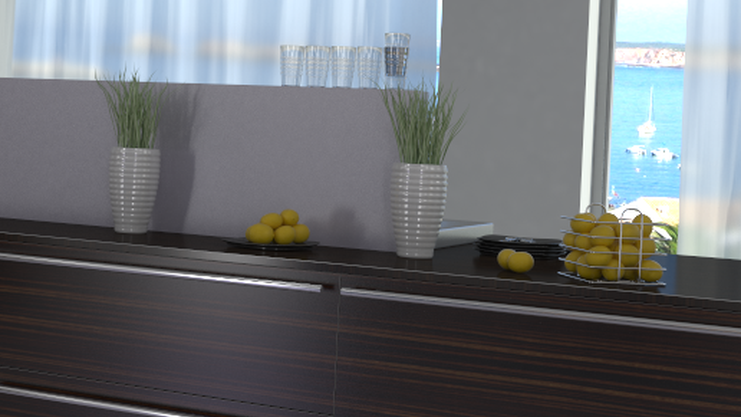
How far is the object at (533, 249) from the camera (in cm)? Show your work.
Edges: (477, 251), (564, 252)
True size ≈ 24.6 cm
Size in the image = sqrt((564 - 477)^2 + (252 - 251)^2) = 87 px
Focal length ≈ 1270 px
Distance from the camera = focal length * true size / size in the image = 1270 * 24.6 / 87 = 359.1 cm
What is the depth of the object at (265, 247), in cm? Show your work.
Edges: (224, 241), (316, 246)
True size ≈ 24.9 cm
Size in the image = sqrt((316 - 224)^2 + (246 - 241)^2) = 92 px
Distance from the camera = focal length * true size / size in the image = 1270 * 24.9 / 92 = 343.7 cm
